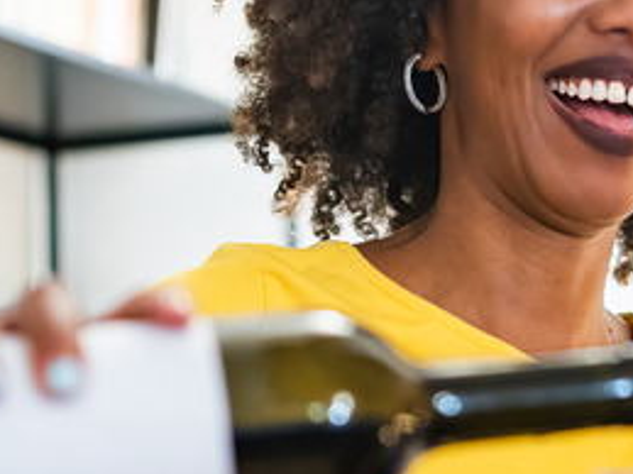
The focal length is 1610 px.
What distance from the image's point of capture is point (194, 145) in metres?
3.21

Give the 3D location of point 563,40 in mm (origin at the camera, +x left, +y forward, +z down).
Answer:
(-195, 1266, -156)

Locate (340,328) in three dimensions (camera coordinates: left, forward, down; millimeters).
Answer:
(-10, 682, 39)

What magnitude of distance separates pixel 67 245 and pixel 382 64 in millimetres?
1863

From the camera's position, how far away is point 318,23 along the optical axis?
152cm

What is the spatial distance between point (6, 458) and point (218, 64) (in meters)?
2.63

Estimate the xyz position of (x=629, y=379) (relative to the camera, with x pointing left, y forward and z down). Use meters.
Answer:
(-0.13, 0.65, 0.06)

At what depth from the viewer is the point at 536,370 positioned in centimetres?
67

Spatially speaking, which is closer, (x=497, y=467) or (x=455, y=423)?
(x=455, y=423)

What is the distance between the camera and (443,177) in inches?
55.6

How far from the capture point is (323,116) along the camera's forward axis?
155 cm

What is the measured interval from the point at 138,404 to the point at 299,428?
8 cm

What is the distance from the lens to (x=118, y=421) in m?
0.61

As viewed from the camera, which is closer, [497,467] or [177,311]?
[177,311]

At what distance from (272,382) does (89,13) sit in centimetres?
226

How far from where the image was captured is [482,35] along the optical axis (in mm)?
1341

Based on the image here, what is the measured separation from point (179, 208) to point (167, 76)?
359mm

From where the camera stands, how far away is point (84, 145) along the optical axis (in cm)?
327

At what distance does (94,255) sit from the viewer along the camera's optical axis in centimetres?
327

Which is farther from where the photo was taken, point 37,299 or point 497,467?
point 497,467

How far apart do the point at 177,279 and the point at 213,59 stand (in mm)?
2041
